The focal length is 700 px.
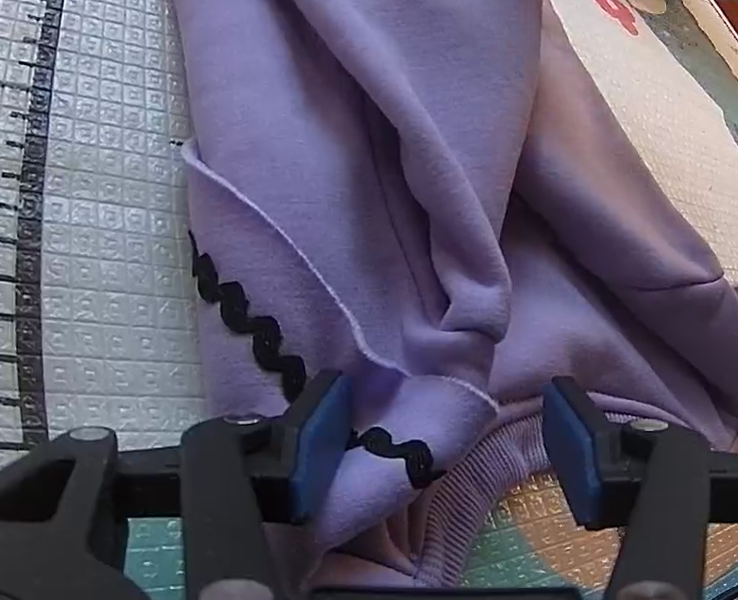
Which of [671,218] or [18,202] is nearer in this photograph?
[18,202]

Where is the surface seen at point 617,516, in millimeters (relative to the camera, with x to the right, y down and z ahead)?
(35, 32, 95)

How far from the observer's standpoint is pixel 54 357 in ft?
0.507

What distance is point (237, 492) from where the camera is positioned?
0.274 ft

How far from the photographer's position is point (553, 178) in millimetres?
243

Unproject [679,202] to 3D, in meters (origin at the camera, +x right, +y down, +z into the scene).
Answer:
(0.175, -0.053, 0.366)

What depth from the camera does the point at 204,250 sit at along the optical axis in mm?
176

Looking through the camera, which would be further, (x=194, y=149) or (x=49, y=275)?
(x=194, y=149)

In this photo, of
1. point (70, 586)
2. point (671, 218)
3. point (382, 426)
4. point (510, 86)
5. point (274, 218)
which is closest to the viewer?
point (70, 586)

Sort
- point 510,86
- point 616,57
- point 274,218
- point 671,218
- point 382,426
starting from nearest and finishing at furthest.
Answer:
1. point 382,426
2. point 274,218
3. point 510,86
4. point 671,218
5. point 616,57

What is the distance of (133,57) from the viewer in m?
0.199

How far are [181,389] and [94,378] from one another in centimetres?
2.2

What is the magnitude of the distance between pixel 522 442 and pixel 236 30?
155 millimetres

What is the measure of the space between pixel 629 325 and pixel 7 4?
241mm

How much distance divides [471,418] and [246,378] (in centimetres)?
5.3

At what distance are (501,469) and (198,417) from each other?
0.280 feet

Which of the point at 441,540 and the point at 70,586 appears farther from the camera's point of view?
the point at 441,540

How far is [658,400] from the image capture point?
23.8 cm

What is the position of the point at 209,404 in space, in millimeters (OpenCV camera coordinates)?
(-39, 25, 167)

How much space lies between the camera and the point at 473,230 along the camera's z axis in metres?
0.180

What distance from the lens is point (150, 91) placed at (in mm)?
197

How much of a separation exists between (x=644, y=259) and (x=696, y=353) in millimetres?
44

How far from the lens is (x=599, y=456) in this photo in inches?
3.87
